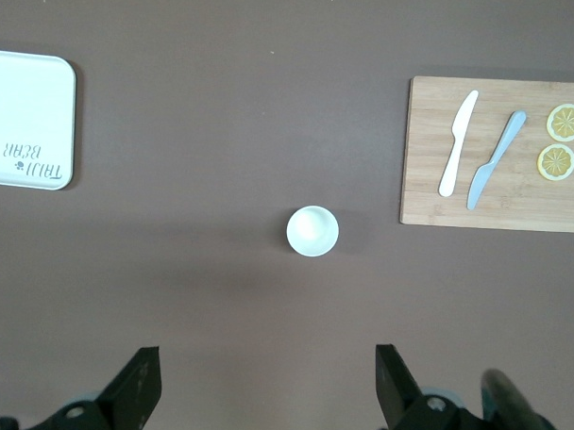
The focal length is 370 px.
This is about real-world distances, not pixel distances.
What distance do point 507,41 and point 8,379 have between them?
1.05 m

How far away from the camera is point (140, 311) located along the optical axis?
0.65m

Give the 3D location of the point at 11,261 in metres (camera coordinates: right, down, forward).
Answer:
(-0.491, 0.083, 0.652)

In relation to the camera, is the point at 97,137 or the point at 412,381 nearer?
the point at 412,381

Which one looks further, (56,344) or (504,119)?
(56,344)

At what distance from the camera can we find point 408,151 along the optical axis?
596mm

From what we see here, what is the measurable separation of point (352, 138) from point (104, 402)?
554 millimetres

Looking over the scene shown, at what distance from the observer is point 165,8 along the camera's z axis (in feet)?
1.97

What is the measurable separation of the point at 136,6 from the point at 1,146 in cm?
33.3

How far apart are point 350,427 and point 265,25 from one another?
0.72 metres

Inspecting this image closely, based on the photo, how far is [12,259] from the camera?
0.65 meters

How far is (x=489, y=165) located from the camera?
1.944ft

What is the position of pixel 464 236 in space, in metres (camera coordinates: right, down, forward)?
(0.301, 0.036, 0.615)

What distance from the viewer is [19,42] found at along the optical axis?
2.017 ft

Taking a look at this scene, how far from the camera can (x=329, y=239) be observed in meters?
0.58

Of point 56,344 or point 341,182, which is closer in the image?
point 341,182

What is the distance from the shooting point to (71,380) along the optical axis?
66.9cm

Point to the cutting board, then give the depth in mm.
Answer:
(432, 208), 603 mm

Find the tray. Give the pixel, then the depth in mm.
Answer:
(29,118), 622 mm
